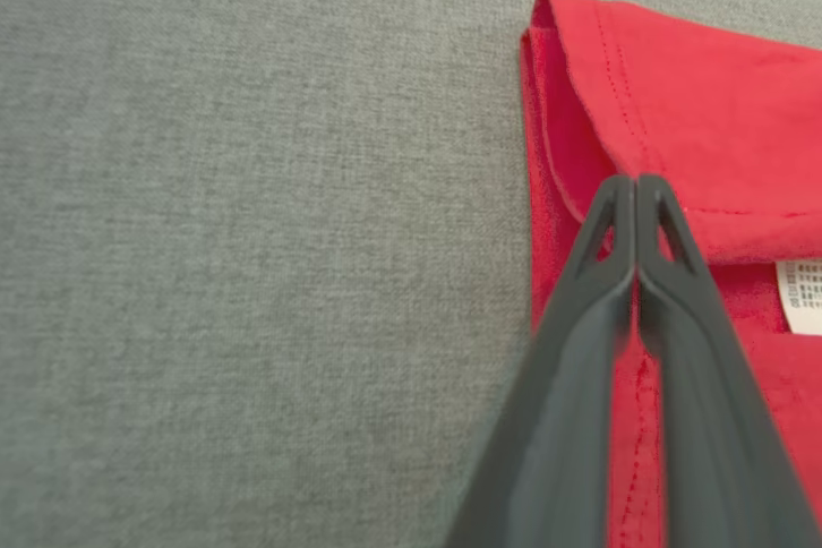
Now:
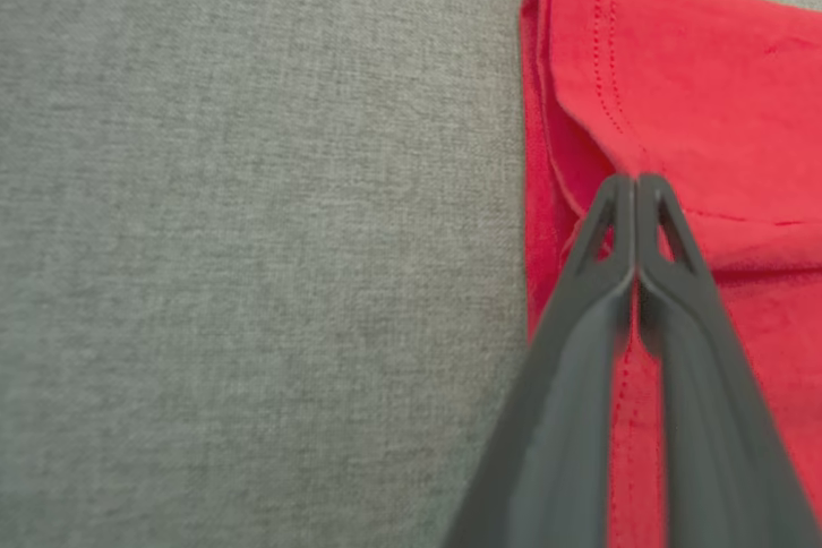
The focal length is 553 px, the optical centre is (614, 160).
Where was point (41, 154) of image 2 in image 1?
[46, 258]
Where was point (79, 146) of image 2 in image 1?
[84, 248]
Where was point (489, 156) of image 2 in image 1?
[495, 237]
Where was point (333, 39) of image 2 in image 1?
[337, 121]
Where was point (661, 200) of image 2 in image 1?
on the gripper
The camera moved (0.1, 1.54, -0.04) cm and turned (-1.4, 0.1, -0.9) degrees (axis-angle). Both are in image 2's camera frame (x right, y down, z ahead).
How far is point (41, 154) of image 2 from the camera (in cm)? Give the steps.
Same point in image 1: (46, 258)
Lens distortion: too large to triangulate
Depth ≈ 9.8 cm
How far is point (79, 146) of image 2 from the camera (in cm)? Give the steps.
Same point in image 1: (84, 248)
Lens distortion: too large to triangulate
Depth ≈ 10.1 cm
